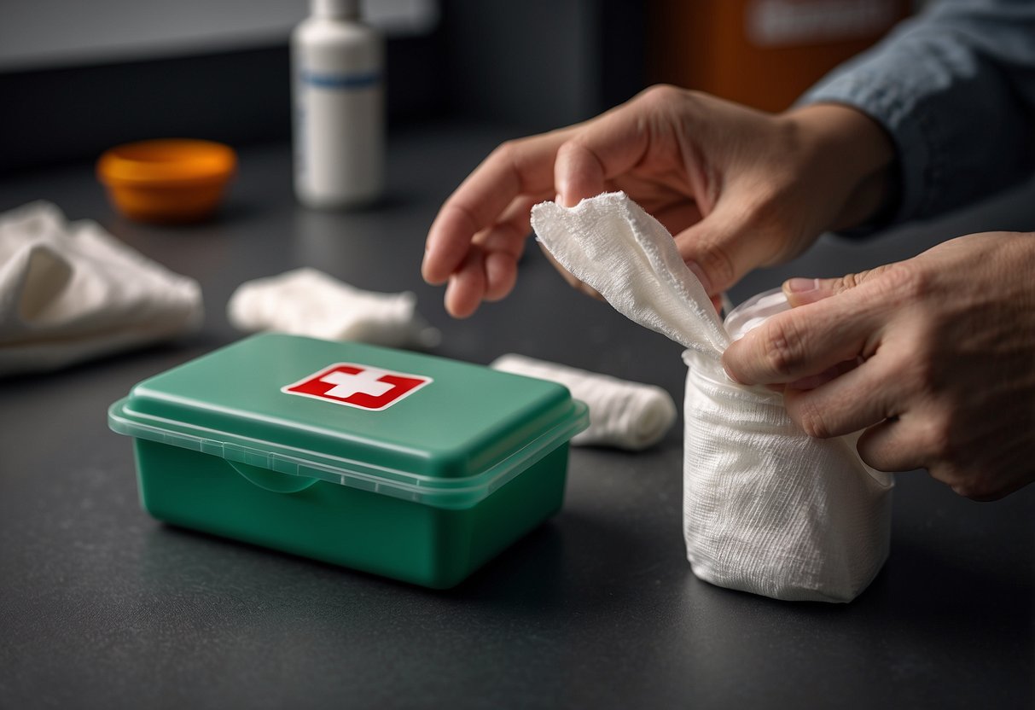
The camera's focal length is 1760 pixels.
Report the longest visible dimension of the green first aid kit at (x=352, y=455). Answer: Around 6.4 inches long.
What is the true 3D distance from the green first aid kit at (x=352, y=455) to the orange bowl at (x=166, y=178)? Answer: Close to 18.4 inches.
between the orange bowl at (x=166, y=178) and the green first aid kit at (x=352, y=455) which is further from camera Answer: The orange bowl is more distant.
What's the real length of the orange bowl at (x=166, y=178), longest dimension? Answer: It measures roughly 3.1 inches.
